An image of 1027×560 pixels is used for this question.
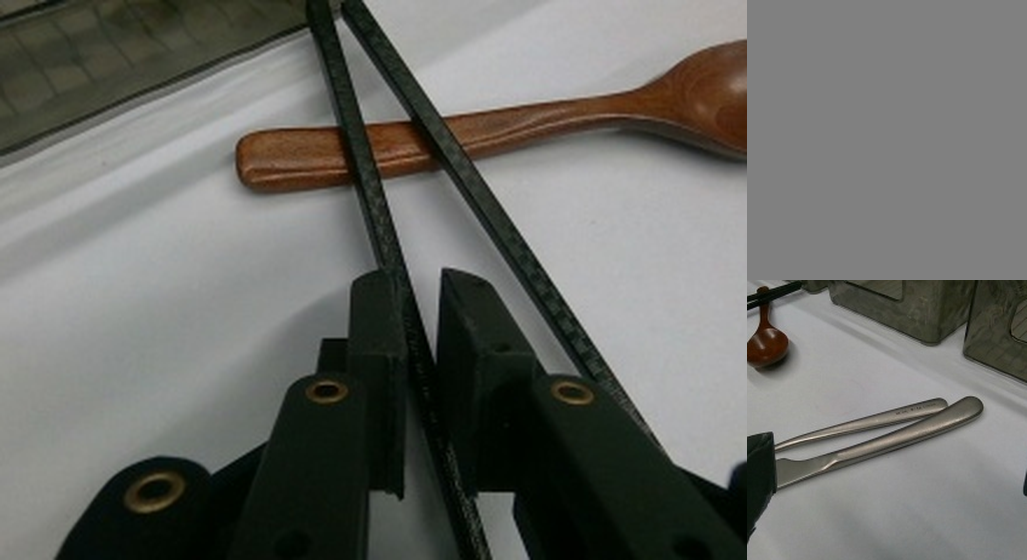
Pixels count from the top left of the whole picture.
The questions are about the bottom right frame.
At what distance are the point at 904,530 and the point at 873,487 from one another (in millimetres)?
29

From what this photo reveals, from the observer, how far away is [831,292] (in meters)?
0.29

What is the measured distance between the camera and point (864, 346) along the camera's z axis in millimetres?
242

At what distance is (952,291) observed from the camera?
214 mm

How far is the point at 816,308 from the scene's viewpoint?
0.30 m

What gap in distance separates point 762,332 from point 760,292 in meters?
0.11

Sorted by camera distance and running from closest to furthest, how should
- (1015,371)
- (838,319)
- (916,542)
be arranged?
1. (916,542)
2. (1015,371)
3. (838,319)

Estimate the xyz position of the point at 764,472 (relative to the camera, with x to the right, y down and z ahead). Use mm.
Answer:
(-36, 15, 75)

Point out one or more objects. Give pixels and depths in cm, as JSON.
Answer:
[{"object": "steel fork", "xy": [859, 424], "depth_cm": 18.2}]

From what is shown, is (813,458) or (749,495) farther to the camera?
(813,458)

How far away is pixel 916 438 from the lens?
17.0cm

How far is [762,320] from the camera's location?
26.7 cm

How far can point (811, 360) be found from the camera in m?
0.23

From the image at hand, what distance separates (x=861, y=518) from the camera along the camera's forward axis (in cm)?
14.2

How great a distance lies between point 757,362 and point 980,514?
20.6cm

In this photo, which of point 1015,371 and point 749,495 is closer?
point 749,495

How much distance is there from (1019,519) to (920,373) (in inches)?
4.80

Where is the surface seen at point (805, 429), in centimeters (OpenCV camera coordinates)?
(-5.8, 0.7, 18.4)
